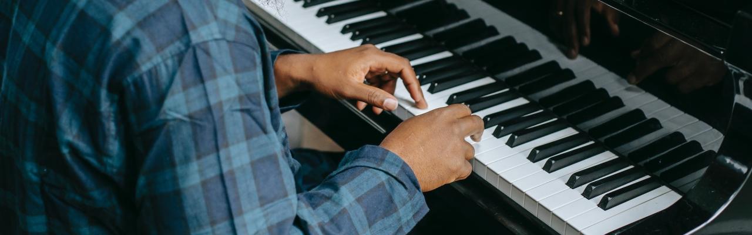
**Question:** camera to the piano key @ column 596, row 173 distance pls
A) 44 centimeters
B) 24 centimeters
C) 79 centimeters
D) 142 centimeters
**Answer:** D

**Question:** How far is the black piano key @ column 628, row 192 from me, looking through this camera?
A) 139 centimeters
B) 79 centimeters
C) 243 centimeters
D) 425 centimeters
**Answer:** A

